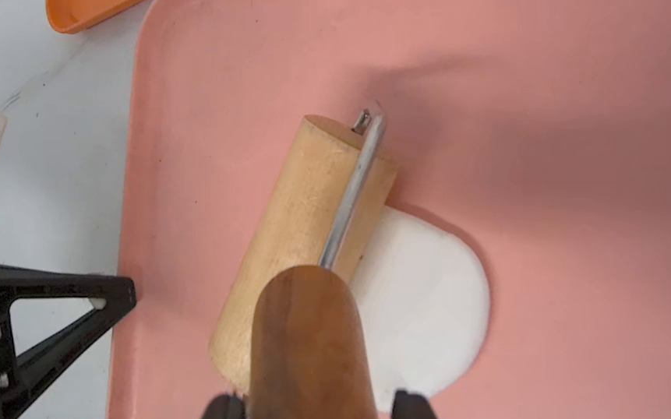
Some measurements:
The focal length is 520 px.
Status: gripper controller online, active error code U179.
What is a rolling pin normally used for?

Flattening dough

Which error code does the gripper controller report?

The gripper controller reports error code U179.

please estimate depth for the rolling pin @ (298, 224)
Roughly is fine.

18 cm.

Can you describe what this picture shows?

A small wooden roller with a metal arm and wooden handle rests beside a flat, rounded white piece of dough on a pink tray.

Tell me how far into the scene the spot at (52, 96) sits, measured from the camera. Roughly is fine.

36 cm.

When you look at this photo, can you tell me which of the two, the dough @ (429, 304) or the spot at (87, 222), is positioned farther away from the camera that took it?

The spot at (87, 222).

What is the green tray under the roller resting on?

The tray is pink, not green; it's on a pale surface.

